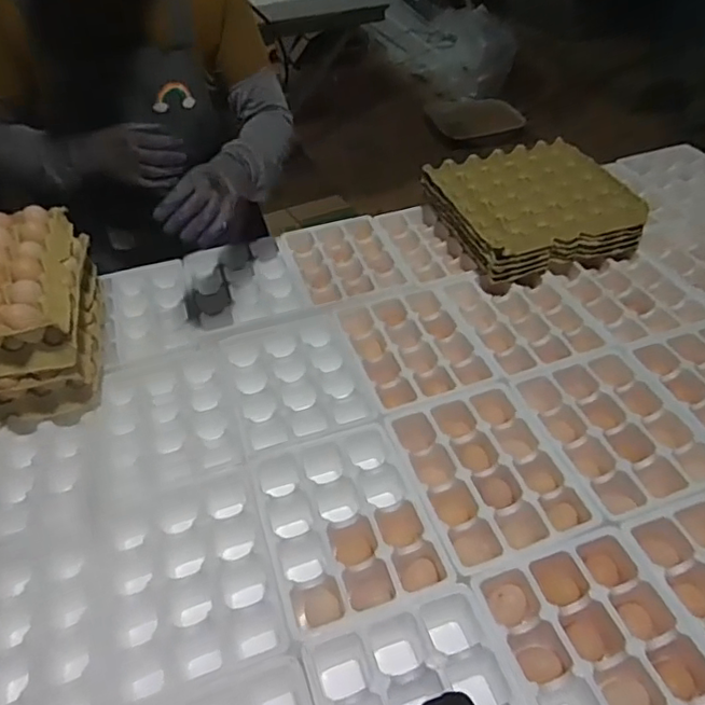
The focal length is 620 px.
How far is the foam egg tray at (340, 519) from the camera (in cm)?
74.1
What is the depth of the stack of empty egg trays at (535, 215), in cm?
110.2
